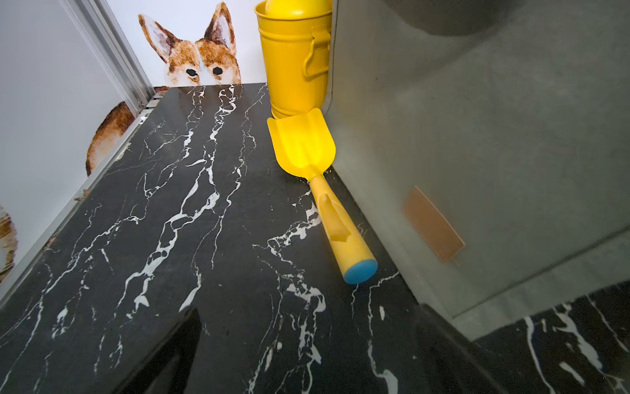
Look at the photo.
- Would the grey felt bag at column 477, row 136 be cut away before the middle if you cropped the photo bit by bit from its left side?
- no
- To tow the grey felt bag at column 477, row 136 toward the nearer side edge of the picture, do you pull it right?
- yes
